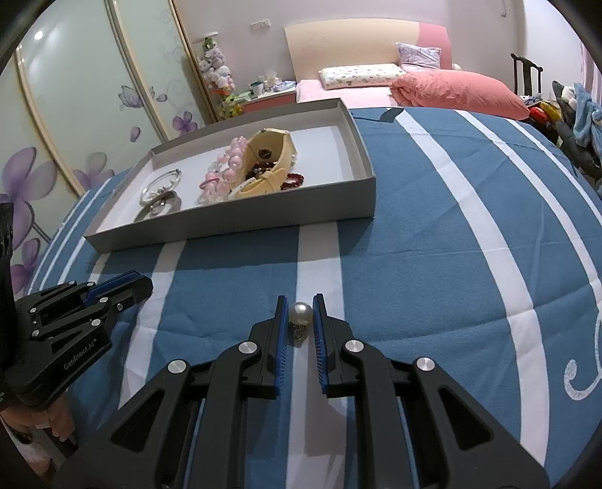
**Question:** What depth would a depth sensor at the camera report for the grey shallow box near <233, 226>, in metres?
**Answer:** 0.172

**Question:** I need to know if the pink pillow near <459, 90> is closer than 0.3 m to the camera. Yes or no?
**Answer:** no

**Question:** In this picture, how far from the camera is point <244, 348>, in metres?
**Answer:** 0.075

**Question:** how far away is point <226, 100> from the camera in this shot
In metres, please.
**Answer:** 1.684

